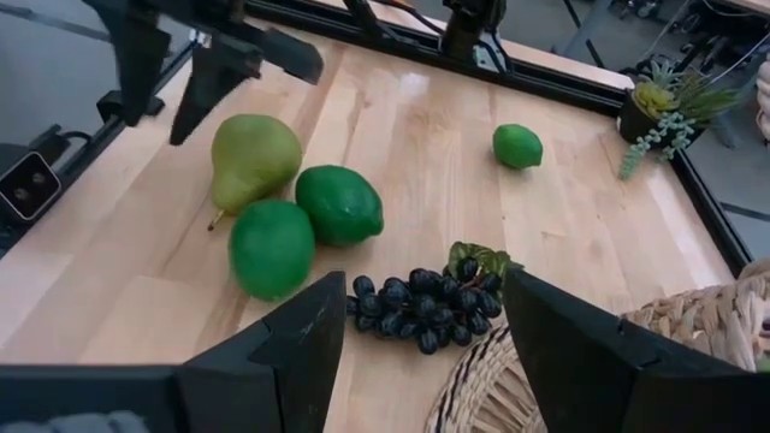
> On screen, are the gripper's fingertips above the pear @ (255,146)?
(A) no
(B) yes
A
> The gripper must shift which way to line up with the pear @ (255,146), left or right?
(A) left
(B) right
A
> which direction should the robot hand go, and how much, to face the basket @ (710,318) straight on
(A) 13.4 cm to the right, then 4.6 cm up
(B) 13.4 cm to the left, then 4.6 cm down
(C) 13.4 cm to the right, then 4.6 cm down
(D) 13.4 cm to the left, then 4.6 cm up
C
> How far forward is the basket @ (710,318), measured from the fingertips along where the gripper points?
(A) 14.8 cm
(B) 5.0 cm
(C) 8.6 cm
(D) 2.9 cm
B
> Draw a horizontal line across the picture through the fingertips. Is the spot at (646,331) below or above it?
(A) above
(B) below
B
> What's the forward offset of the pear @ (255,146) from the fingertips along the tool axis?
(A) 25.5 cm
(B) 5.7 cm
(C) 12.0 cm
A
